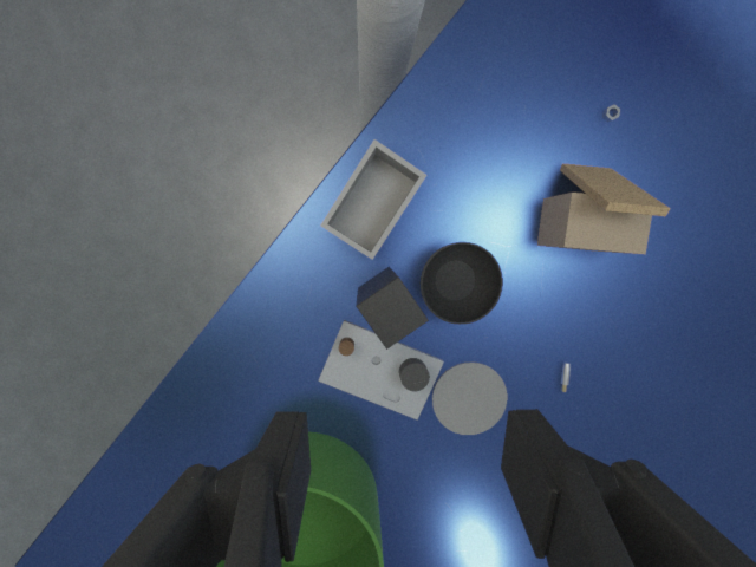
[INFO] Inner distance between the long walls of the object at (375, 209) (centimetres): 5.8
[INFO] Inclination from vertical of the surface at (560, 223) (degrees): 0
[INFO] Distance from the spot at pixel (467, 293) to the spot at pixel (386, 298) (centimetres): 17.1
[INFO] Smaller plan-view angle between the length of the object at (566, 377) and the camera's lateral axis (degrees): 87
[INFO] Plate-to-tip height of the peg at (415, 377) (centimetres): 2.2
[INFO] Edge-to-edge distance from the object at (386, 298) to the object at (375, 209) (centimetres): 2.2
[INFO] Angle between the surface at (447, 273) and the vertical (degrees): 90
